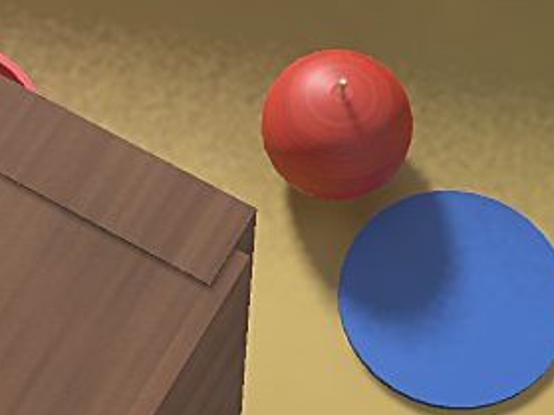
Prompt: Range to the coaster seen at <453, 300>? Roughly is fine.
Response: It's 33 inches away.

Prompt: So how far away from us is the spot at <273, 120> in this picture? Roughly is fine.
Response: Depth: 32 inches.

Prompt: How far back from the lens is the spot at <392, 88>? Roughly is fine.
Response: 32 inches.

